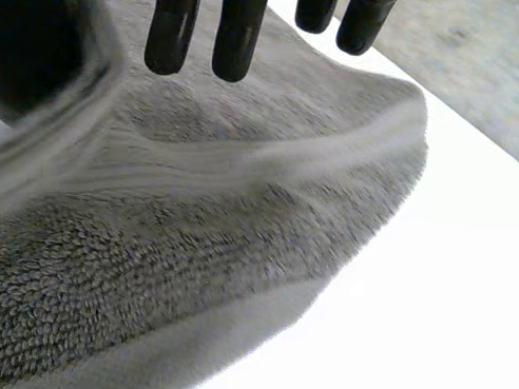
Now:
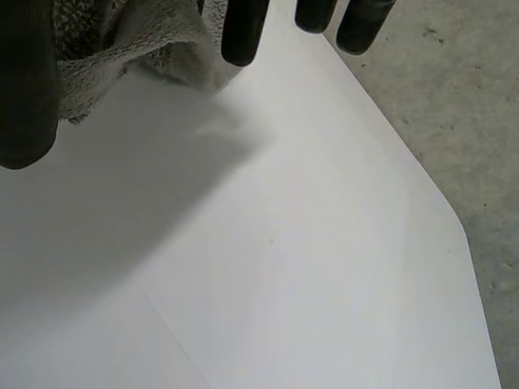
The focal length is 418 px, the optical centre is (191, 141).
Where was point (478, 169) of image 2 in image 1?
out of view
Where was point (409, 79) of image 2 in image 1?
out of view
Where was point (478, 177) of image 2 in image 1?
out of view
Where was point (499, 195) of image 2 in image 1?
out of view
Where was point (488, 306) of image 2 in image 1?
out of view
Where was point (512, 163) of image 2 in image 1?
out of view
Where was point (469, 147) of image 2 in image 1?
out of view
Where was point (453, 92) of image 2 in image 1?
out of view
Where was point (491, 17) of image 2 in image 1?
out of view
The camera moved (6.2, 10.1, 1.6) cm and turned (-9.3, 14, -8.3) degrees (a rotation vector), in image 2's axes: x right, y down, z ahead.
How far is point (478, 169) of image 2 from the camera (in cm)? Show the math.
Same point in image 1: out of view, so can't triangulate
Depth ≈ 54.8 cm
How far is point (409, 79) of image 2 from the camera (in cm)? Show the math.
Same point in image 1: out of view, so can't triangulate
Depth ≈ 55.9 cm
